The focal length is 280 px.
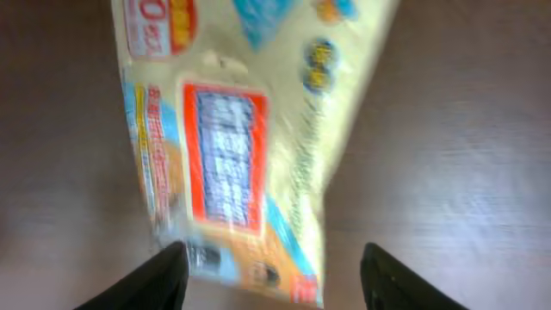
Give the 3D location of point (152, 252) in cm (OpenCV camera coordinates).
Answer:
(-10.6, 8.8, 24.6)

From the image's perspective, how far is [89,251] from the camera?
0.264 m

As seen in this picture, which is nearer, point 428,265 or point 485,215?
point 485,215

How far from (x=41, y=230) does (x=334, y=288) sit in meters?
0.276

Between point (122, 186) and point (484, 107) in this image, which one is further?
point (122, 186)

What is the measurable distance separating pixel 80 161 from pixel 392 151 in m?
0.225

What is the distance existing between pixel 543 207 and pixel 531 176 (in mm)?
23

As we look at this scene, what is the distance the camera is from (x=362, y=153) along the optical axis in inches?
6.55

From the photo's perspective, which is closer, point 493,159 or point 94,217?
point 493,159

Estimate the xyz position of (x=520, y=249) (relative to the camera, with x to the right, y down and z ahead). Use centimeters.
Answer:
(15.6, 6.0, 17.4)

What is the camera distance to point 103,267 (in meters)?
0.271

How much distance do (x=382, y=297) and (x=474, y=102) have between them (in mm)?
118

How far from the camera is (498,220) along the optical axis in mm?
168

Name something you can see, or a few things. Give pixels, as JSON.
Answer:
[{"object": "pack", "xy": [229, 155]}]

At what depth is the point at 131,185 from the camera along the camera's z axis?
0.215 metres

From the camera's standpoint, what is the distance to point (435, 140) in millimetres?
155

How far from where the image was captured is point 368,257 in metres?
0.088

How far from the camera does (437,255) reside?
0.617ft
